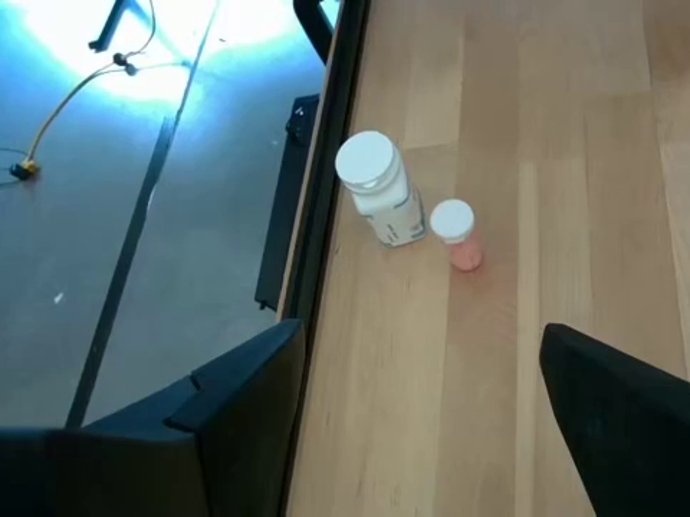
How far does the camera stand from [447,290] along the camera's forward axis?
1.066ft

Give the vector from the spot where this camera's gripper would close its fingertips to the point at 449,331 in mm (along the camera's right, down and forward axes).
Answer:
(53, 29, 205)

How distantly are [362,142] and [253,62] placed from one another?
1788 millimetres

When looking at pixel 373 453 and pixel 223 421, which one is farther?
pixel 373 453

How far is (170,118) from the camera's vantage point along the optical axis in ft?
6.434

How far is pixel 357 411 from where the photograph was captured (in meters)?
0.317

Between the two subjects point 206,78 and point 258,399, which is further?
point 206,78

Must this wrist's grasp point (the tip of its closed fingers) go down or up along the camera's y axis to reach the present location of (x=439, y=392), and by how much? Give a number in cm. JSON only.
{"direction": "down", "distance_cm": 6.8}

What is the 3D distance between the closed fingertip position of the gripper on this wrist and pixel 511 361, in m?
0.207

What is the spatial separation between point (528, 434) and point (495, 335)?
6.4 centimetres

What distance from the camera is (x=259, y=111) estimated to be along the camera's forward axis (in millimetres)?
1757

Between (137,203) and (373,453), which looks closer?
(373,453)

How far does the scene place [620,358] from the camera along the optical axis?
8.0 cm

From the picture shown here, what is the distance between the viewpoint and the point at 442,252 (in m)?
0.339

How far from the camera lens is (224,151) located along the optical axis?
5.726 feet

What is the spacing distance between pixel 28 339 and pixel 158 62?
128.1 centimetres

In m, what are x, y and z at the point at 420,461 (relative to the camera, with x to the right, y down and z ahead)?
(0.048, 0.128, 0.288)

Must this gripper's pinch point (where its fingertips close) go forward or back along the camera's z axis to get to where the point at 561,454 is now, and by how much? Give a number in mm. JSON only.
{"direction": "forward", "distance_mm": 150}

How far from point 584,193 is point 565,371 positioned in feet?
0.869

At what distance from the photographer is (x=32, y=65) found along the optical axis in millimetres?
2593

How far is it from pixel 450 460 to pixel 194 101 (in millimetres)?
1946

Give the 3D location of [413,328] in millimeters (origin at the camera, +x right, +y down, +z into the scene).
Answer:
(49, 49, 325)

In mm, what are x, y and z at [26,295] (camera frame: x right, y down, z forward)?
(-1211, 141, 1864)

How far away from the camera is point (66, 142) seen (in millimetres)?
2181

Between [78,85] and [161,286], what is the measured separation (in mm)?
1356

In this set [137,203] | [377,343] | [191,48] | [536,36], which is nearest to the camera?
[377,343]

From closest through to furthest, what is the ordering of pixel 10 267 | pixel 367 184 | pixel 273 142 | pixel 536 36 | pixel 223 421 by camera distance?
1. pixel 223 421
2. pixel 367 184
3. pixel 536 36
4. pixel 273 142
5. pixel 10 267
